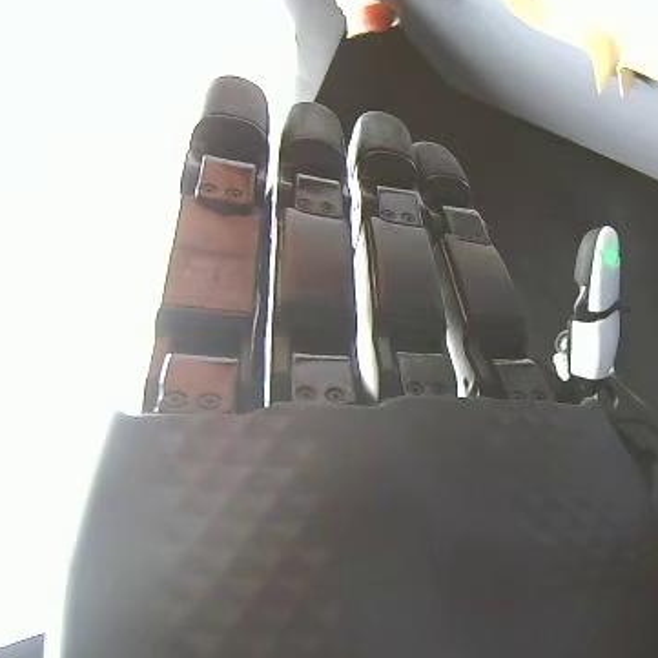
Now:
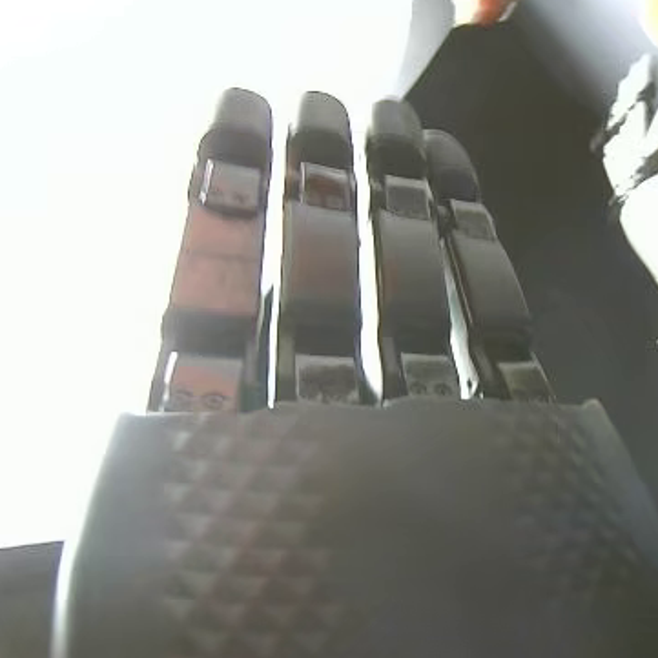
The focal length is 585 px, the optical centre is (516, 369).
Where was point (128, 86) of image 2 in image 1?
[22, 142]
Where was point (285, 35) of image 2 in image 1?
[177, 69]
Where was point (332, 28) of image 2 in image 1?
[224, 56]
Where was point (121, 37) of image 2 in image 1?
[7, 93]
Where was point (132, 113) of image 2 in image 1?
[30, 170]
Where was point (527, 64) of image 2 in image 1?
[418, 67]
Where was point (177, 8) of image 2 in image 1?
[62, 55]
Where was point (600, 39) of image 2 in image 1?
[489, 34]
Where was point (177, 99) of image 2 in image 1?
[76, 149]
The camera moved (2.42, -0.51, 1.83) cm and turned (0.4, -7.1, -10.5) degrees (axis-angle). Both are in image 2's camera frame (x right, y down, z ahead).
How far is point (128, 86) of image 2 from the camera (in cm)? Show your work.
Match in image 1: (22, 142)
Lens distortion: too large to triangulate
Depth by eye ~ 44.3 cm
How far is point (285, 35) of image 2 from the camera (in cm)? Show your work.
Match in image 1: (177, 69)
Lens distortion: too large to triangulate
Depth by eye ~ 49.3 cm
